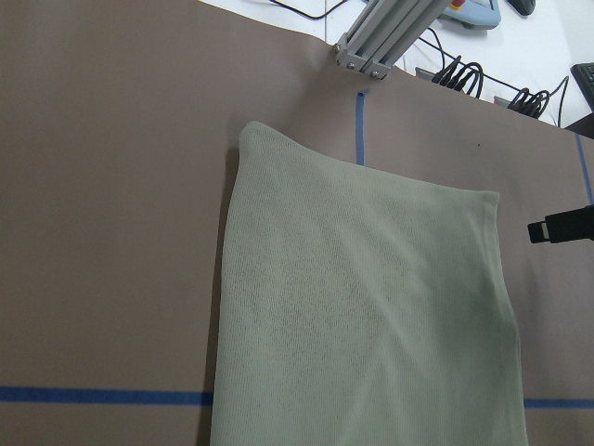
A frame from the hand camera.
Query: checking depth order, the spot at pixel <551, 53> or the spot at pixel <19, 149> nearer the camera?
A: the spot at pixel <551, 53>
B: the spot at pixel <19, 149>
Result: B
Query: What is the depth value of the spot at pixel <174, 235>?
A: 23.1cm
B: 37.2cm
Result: B
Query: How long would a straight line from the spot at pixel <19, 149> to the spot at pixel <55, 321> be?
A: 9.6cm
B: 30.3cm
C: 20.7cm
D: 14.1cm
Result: D
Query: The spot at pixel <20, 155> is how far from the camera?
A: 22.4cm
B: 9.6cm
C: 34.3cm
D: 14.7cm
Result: C
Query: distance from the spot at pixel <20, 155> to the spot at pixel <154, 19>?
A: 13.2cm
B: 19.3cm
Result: B
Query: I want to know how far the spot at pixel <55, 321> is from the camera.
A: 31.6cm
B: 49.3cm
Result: A
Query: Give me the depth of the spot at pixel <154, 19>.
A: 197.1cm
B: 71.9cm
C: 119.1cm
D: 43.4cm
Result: D
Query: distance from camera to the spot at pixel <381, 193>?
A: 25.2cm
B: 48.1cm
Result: B
